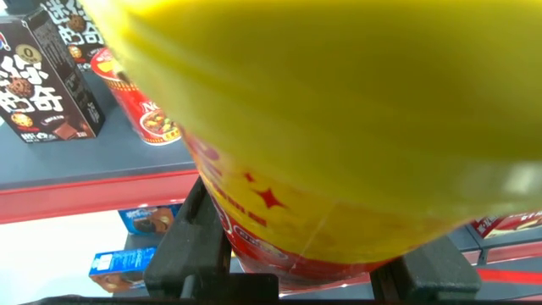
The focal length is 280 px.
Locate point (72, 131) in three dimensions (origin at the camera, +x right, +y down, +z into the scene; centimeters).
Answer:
(-25.0, -3.1, 34.3)

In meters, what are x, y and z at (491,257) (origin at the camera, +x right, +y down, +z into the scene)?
(0.543, 0.249, 0.674)

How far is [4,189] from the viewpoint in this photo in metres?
0.32

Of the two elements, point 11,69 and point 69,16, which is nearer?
point 11,69

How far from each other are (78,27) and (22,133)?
184 millimetres

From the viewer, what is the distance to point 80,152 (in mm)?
340

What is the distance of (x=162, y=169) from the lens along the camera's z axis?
0.33 m

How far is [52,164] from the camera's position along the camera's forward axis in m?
0.33

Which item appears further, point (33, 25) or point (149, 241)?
point (149, 241)

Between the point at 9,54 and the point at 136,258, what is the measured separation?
0.42 metres

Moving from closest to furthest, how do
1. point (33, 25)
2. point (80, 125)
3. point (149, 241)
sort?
1. point (33, 25)
2. point (80, 125)
3. point (149, 241)

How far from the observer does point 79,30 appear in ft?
1.36

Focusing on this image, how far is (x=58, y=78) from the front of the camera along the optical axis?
29.7 cm

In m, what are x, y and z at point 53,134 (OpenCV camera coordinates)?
(-0.272, -0.027, 0.342)

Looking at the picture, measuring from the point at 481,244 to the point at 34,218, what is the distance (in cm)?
87.5

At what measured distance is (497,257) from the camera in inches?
26.67

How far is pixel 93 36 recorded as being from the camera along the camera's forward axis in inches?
16.62

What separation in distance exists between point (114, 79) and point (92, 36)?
0.737 feet

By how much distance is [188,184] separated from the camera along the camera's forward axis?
1.081ft

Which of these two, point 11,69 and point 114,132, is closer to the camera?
point 11,69

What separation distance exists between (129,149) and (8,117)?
0.456 feet

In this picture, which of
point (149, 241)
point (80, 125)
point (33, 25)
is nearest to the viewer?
point (33, 25)

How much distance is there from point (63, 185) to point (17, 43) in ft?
0.51
